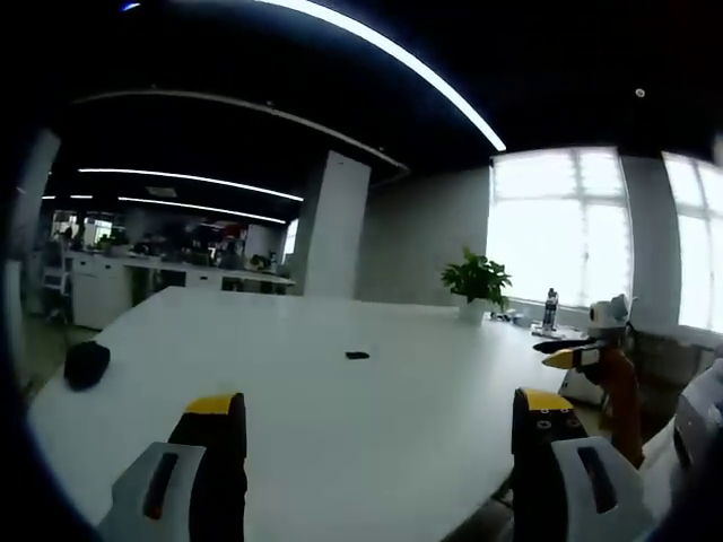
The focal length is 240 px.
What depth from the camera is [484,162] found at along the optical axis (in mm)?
2479

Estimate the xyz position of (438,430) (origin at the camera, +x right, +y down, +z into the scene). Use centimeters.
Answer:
(7.3, 15.9, 21.8)

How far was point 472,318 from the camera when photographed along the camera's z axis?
1.101 metres

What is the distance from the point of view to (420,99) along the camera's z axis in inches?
77.32

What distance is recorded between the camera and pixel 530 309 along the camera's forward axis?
2.013 metres

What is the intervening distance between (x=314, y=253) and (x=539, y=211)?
2757 mm

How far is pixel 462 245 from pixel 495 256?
42.6cm

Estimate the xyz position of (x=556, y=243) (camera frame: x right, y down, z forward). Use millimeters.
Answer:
(1895, -419, 1887)

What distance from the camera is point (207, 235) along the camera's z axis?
4.190m

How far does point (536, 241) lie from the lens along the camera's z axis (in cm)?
207.3

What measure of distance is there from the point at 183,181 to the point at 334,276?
402.2 centimetres

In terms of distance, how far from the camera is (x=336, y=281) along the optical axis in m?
3.254

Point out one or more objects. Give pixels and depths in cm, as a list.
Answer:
- large white table (339,429): 20.6 cm
- buckle (357,355): 44.3 cm

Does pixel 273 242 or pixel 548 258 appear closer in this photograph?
pixel 548 258

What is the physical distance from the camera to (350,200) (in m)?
3.191

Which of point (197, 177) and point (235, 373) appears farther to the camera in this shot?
point (197, 177)

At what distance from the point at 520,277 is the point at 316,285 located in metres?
2.468

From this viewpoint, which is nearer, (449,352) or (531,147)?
(449,352)
